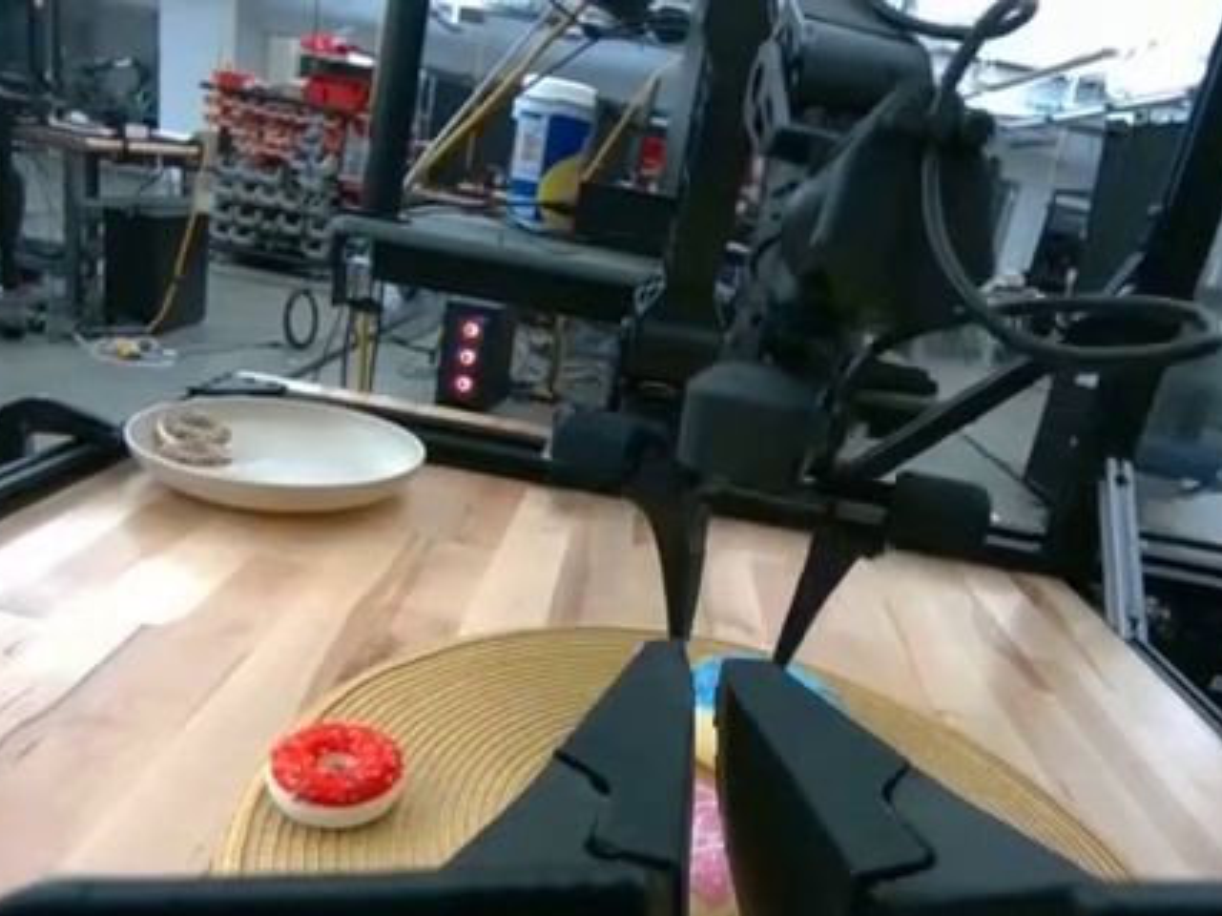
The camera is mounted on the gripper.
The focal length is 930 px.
> Would a gripper entering from the right border of the photo reach the red donut sooner than one entering from the left border?
no
> To put the red donut dead centre, is aiming the camera a bit more to the right the correct fix?
no
